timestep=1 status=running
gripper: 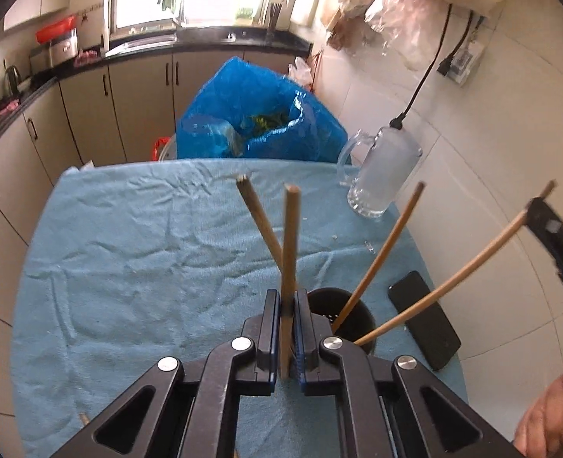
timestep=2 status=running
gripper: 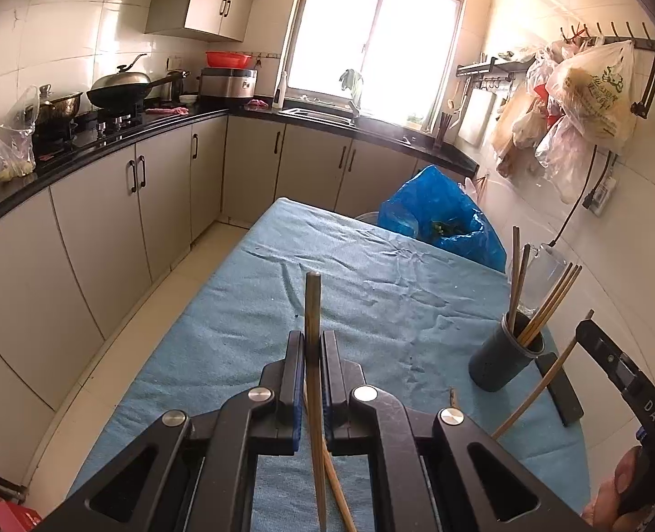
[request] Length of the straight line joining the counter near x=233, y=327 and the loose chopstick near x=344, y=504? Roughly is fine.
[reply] 244 millimeters
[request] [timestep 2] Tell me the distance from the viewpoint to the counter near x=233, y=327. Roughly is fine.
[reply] 330 millimeters
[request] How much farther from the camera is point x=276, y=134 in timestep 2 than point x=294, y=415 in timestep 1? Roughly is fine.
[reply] 1204 millimeters
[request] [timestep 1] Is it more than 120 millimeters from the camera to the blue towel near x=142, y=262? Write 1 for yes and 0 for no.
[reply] 1
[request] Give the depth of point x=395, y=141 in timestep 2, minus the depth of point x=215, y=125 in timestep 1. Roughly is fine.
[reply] 794 millimeters
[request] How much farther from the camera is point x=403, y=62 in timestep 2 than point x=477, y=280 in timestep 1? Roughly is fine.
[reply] 1207 millimeters
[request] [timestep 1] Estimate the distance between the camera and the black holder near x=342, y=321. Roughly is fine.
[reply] 197 millimeters
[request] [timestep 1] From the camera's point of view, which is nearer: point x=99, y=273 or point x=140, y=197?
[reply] point x=99, y=273
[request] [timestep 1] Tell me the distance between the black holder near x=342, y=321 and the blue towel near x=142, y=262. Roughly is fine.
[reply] 259 millimeters
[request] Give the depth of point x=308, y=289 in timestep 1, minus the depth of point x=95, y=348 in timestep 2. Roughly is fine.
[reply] -473 millimeters
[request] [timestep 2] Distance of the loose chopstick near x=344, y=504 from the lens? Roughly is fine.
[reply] 190 millimeters
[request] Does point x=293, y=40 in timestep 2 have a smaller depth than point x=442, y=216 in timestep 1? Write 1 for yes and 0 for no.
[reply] 0
